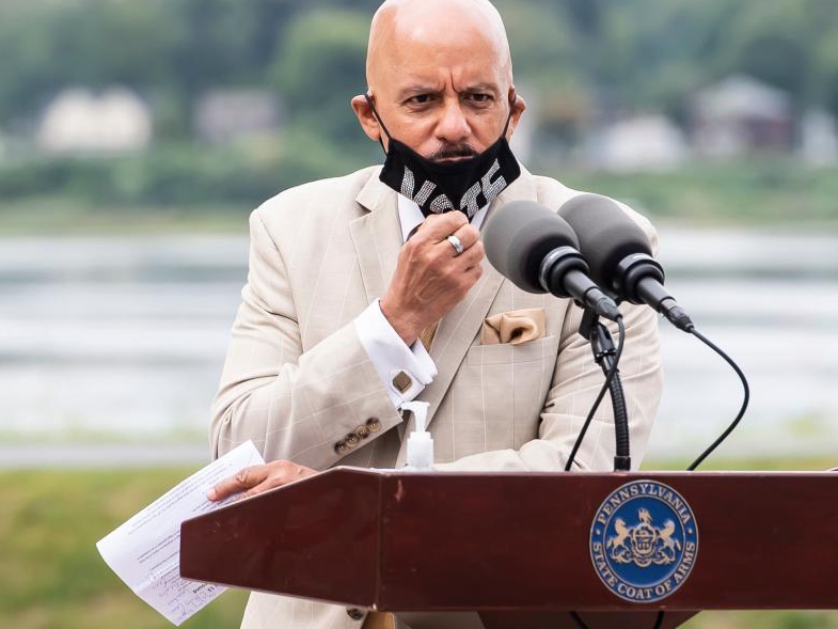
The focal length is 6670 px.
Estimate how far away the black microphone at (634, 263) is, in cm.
641.5
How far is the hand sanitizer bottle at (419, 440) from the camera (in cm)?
641.9
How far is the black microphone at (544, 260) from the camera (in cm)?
641.1
